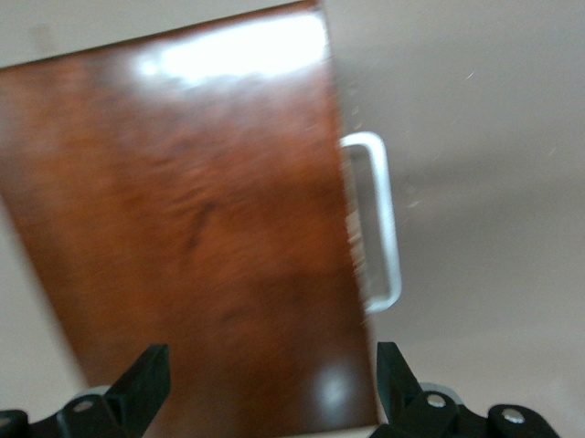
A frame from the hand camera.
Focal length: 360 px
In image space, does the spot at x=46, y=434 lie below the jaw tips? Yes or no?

yes

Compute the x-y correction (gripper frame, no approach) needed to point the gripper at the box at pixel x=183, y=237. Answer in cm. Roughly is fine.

left 7 cm, up 4 cm

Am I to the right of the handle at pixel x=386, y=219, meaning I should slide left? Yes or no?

no

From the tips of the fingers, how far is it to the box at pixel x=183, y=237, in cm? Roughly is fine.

13 cm

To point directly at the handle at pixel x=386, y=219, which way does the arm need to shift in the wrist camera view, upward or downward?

up

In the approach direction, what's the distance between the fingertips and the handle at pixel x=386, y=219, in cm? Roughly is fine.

31 cm

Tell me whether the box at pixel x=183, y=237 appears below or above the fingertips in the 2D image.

above

